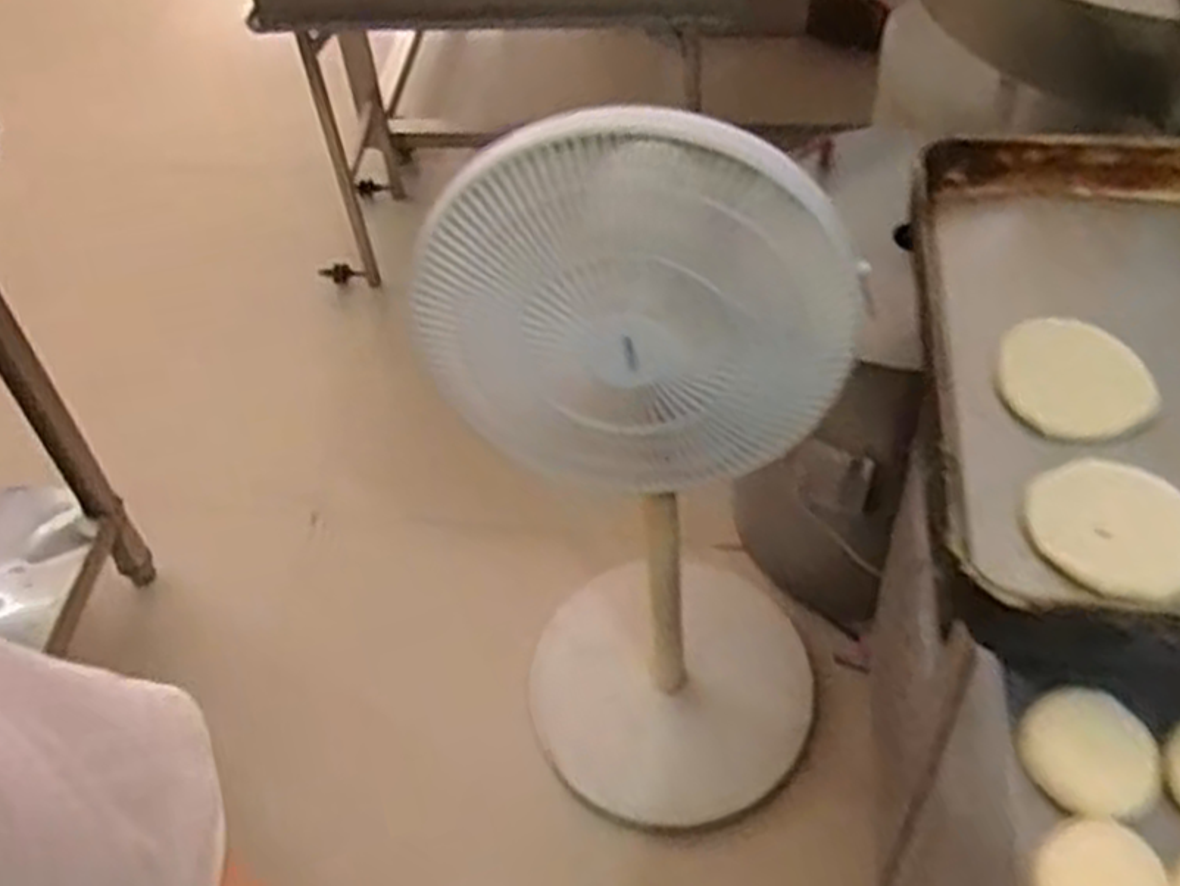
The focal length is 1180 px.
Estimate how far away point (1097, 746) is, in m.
0.633
